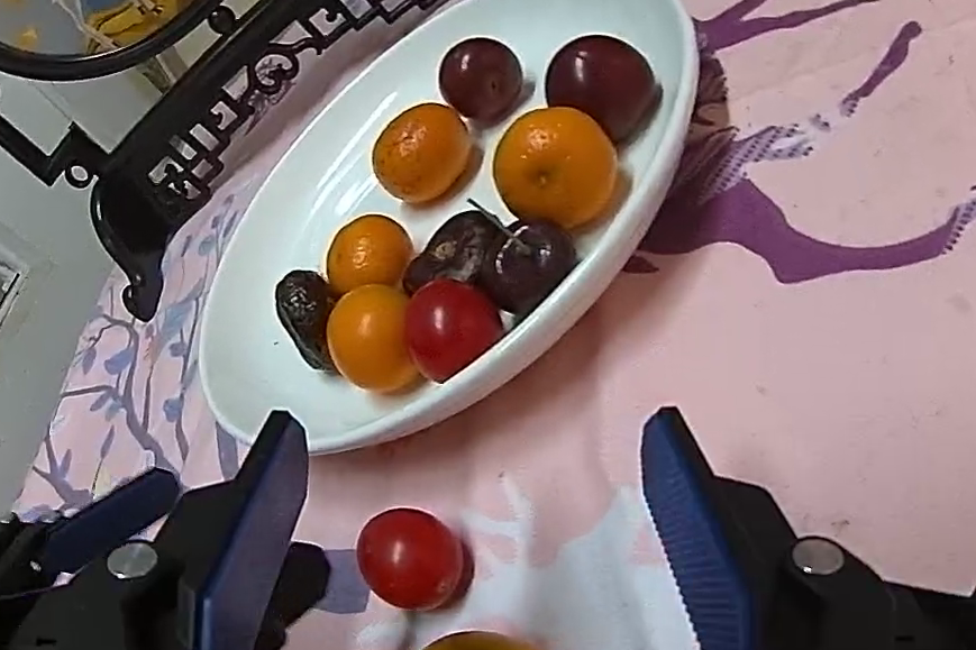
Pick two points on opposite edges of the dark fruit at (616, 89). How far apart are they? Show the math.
Real size ~ 3.9 cm
Endpoints: (556, 55), (650, 109)
Apparent size = sqrt((650 - 556)**2 + (109 - 55)**2) = 108 px
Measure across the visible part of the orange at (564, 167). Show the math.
Real size ~ 4.0 cm
Endpoints: (495, 150), (616, 180)
Apparent size = sqrt((616 - 495)**2 + (180 - 150)**2) = 125 px
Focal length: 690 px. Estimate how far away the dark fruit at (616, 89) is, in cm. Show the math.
Distance = focal length * real size / apparent size = 690 * 3.9 / 108 = 24.9 cm
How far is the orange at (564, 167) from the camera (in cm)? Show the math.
Distance = focal length * real size / apparent size = 690 * 4.0 / 125 = 22.1 cm
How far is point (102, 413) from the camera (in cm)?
44.1
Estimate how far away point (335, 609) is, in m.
0.206
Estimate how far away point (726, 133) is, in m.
0.228
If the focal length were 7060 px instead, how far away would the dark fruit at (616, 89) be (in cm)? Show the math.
Distance = focal length * real size / apparent size = 7060 * 3.9 / 108 = 254.9 cm
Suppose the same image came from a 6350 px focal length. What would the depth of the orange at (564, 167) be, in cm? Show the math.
Distance = focal length * real size / apparent size = 6350 * 4.0 / 125 = 203.2 cm
